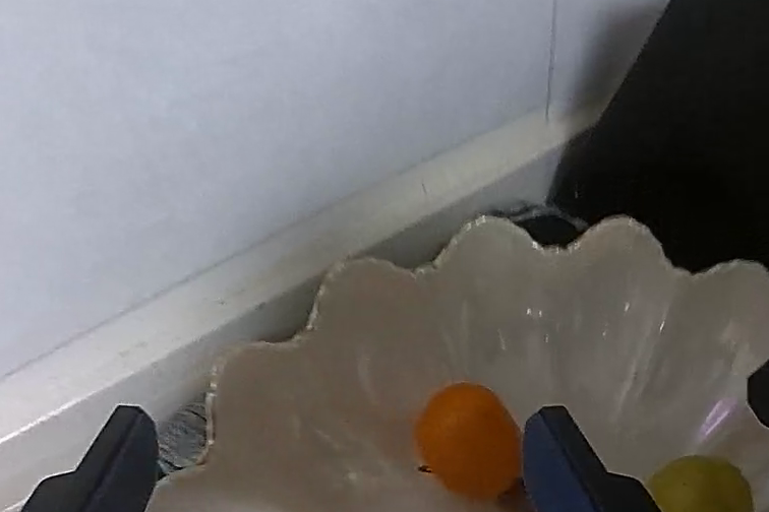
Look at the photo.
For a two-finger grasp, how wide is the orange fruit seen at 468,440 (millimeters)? around 36 mm
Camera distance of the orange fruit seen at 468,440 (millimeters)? around 218 mm
